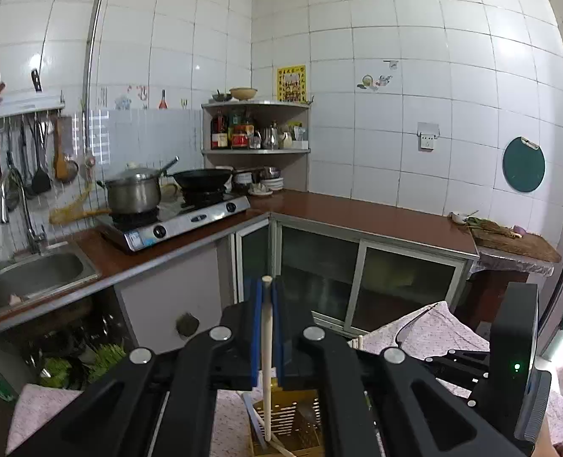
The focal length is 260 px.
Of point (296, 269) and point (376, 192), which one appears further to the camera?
point (376, 192)

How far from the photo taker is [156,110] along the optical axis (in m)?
1.276

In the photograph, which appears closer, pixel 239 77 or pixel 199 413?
pixel 199 413

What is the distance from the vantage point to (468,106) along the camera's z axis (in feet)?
3.803

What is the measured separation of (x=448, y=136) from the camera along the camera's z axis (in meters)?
1.294

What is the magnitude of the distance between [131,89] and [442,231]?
183.8cm

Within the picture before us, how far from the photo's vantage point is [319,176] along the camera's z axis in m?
1.852

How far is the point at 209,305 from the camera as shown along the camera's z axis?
50.27 inches

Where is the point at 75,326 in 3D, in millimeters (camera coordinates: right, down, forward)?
(-1029, 521, 946)

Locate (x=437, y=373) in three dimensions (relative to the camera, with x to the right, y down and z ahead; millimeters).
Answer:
(141, 130, 174)

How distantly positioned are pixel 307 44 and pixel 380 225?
139.3cm

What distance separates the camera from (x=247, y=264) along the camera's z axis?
4.569ft

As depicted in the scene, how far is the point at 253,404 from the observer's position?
0.263 metres

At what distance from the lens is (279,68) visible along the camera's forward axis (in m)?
1.738

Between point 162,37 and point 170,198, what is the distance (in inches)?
39.76

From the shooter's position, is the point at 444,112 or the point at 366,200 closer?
the point at 444,112

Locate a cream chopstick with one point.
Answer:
(267, 343)

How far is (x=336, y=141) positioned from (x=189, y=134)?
998 mm
